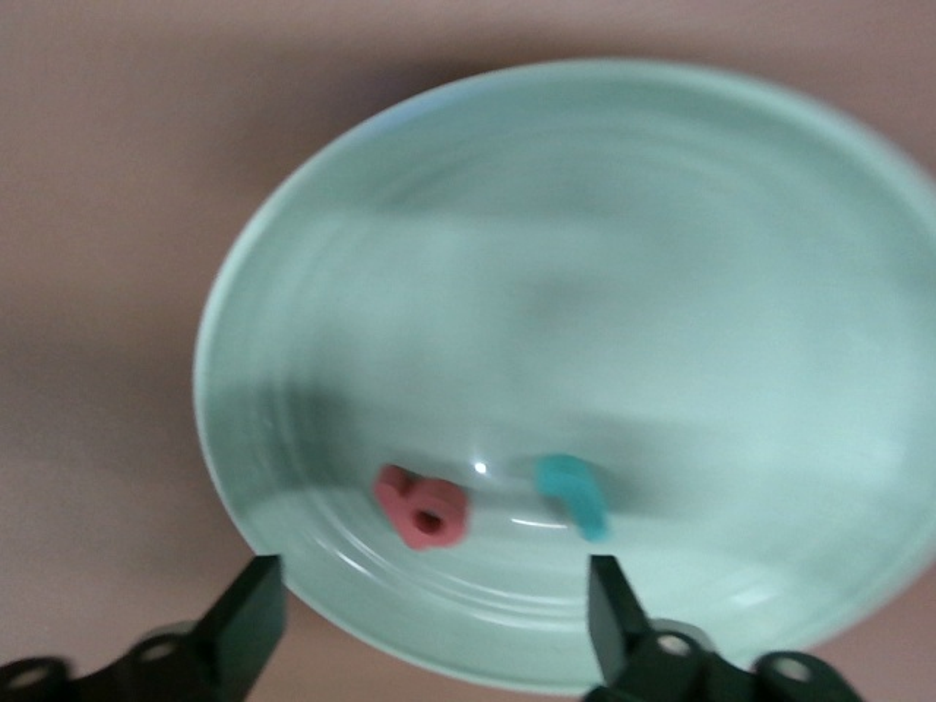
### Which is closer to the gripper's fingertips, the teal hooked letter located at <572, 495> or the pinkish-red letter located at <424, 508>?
the pinkish-red letter

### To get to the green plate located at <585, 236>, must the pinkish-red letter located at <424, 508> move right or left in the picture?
right

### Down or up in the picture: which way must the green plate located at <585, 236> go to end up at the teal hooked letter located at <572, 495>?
down

